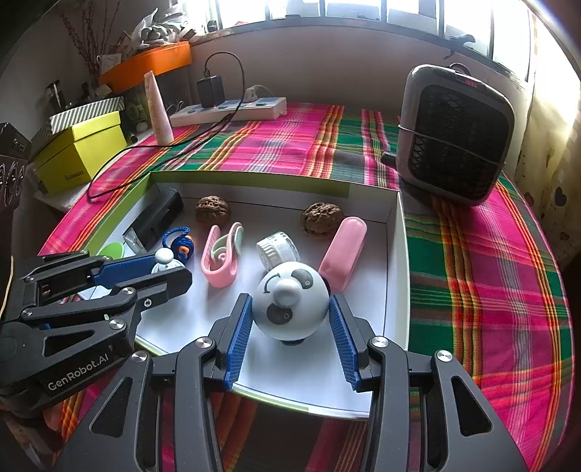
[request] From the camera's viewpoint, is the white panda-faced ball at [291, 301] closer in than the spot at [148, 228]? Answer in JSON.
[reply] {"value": true}
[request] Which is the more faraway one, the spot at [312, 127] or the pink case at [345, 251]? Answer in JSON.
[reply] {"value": "spot at [312, 127]"}
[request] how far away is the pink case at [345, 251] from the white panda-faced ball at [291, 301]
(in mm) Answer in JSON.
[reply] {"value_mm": 48}
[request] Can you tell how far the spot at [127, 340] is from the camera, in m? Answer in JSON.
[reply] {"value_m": 0.067}
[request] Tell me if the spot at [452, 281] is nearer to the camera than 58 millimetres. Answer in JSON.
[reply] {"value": false}
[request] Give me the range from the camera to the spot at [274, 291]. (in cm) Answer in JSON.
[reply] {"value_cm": 11.1}
